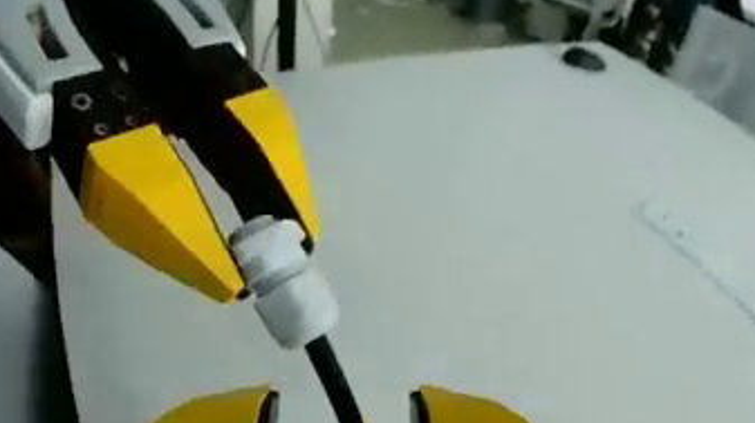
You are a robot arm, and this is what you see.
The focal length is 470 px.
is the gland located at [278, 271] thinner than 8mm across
No
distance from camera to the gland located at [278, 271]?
It's about 11.1cm away.
